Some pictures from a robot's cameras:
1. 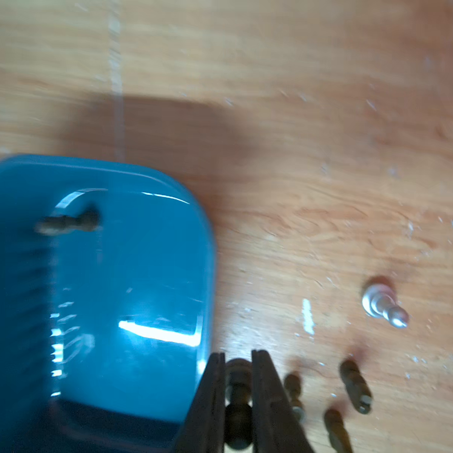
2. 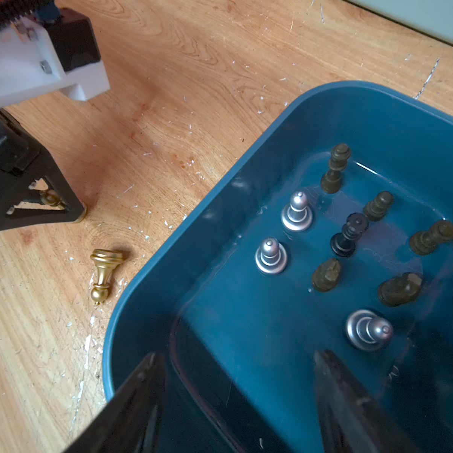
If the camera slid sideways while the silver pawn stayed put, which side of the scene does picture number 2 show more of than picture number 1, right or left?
Right.
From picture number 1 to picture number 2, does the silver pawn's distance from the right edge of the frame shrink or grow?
Grow.
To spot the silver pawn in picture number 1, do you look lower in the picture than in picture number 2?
Yes.
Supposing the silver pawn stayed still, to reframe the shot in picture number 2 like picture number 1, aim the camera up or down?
Up.
